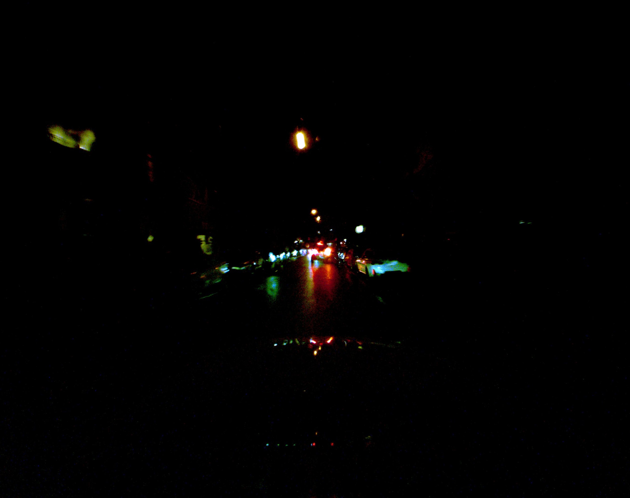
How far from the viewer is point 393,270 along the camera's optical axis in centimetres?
998

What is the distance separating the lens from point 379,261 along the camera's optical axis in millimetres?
10080

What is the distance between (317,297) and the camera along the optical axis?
24.5 feet

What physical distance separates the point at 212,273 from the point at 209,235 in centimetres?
1104

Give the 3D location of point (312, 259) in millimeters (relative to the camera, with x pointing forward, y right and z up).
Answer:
(23111, -705, -1107)

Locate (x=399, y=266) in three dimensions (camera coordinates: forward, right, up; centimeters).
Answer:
(1004, 342, -81)

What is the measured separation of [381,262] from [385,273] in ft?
1.66

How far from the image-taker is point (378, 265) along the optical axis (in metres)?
10.1

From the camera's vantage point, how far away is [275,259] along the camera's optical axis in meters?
15.7

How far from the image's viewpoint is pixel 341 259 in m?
20.7

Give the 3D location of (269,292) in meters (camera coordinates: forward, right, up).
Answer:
(8.61, -1.84, -1.62)

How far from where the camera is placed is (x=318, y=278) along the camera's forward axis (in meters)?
11.9

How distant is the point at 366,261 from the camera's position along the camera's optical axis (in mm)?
10919

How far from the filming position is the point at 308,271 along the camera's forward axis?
15.5m

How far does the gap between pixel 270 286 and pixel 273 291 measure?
1.11 metres
